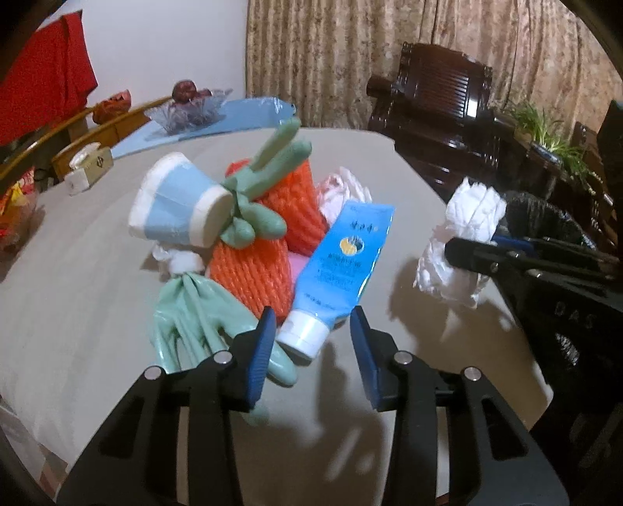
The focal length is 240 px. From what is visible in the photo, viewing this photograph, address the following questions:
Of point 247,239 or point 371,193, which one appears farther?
point 371,193

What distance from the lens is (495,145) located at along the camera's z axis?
902 millimetres

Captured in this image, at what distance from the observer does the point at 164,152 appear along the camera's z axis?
414mm

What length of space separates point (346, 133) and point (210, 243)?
1.384ft

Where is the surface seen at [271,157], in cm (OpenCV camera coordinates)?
(-3.6, -8.3, 18.9)

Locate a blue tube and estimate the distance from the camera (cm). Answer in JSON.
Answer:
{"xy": [337, 268], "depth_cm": 16.4}

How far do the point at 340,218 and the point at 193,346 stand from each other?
0.146m

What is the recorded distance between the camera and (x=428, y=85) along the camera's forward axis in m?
1.251

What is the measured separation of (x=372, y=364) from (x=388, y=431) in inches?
3.04

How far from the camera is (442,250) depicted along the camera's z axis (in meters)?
0.140

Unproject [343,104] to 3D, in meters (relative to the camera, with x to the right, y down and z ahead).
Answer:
(0.269, -1.366, 1.844)

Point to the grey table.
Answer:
(78, 295)

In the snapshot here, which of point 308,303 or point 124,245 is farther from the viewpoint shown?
point 124,245

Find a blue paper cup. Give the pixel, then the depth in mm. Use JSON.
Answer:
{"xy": [179, 202], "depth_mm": 157}

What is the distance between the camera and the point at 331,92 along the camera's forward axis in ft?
5.907

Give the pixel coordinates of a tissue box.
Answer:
(88,167)

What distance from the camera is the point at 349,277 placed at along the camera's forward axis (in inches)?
6.22

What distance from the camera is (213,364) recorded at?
0.070 meters

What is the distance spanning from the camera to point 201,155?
38.1 cm

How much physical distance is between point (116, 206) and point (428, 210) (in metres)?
0.448

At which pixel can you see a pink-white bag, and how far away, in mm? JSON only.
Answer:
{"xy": [343, 191], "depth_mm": 225}

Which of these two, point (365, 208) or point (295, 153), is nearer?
point (295, 153)
